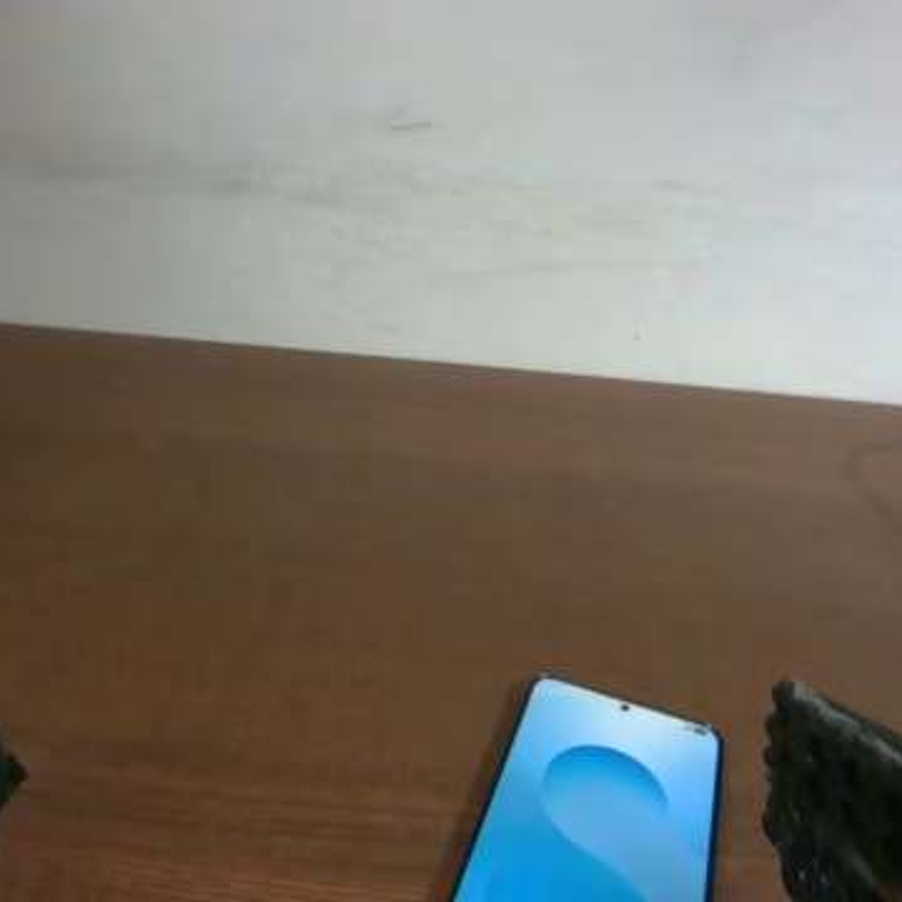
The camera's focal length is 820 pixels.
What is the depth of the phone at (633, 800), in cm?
28.8
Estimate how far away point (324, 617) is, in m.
0.37
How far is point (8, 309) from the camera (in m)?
0.64
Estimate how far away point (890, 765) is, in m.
0.07
